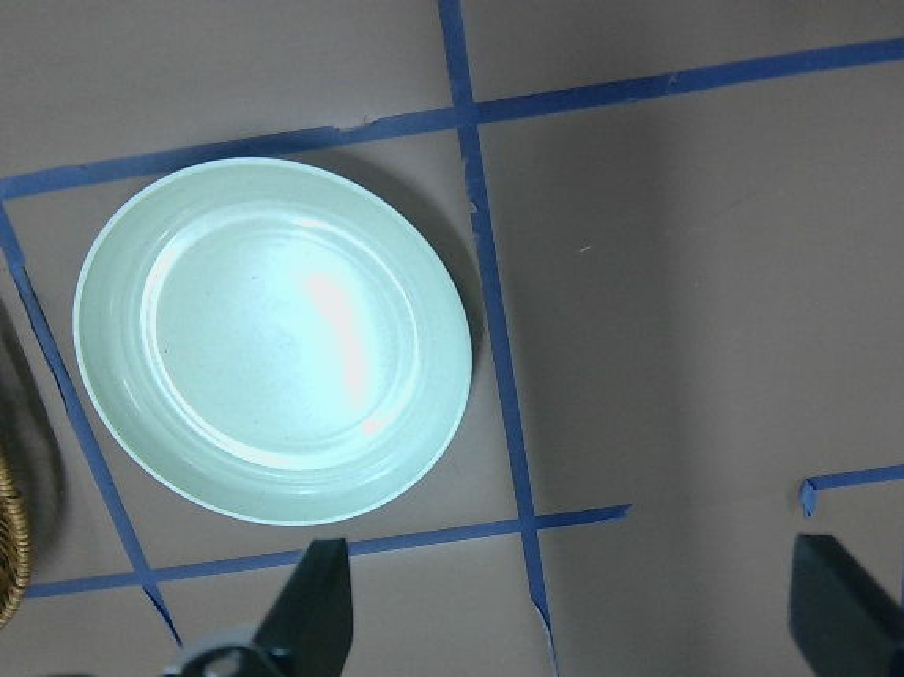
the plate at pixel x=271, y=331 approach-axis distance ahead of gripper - 23 cm
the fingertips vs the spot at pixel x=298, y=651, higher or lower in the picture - higher
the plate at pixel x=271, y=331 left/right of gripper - left
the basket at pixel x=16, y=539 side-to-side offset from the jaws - 28 cm to the left
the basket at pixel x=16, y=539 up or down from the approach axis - down
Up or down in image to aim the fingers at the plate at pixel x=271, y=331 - up
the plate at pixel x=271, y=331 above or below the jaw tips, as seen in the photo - above
